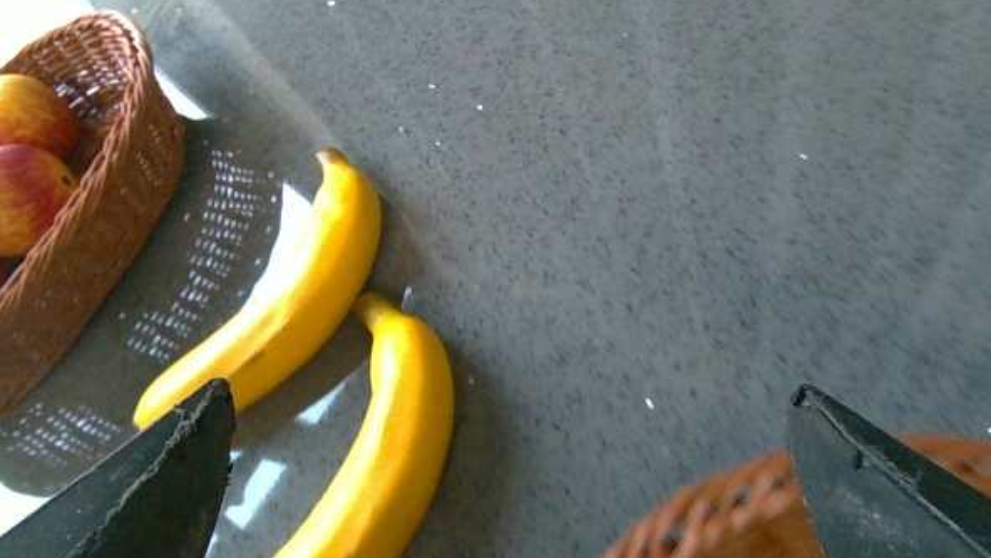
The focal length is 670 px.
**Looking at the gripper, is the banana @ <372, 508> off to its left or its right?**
left

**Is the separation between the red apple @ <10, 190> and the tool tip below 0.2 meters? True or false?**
false

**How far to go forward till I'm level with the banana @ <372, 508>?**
0.105 meters from the fingertips.

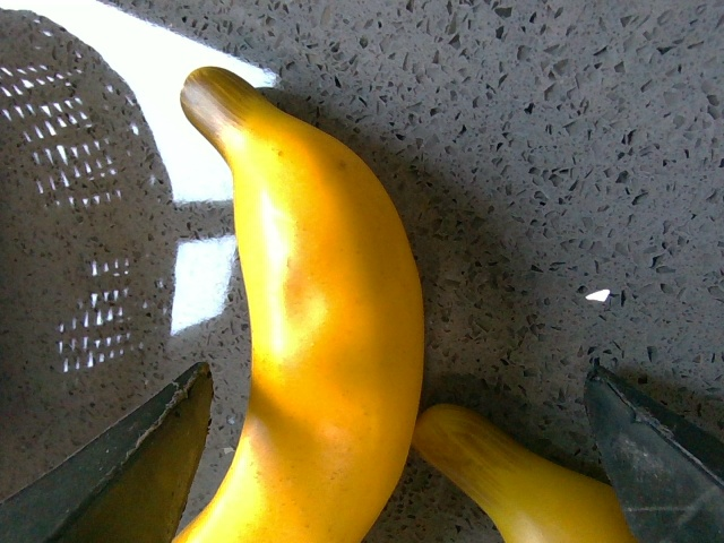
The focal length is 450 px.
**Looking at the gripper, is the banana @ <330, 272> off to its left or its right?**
left

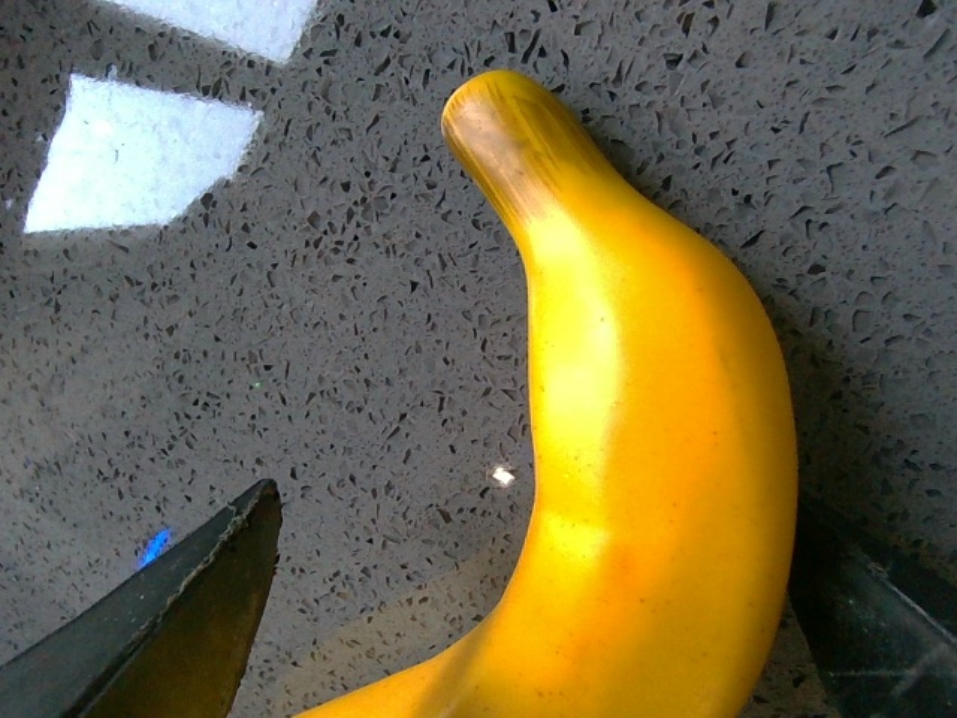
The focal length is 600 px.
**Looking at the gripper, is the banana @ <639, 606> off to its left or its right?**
right

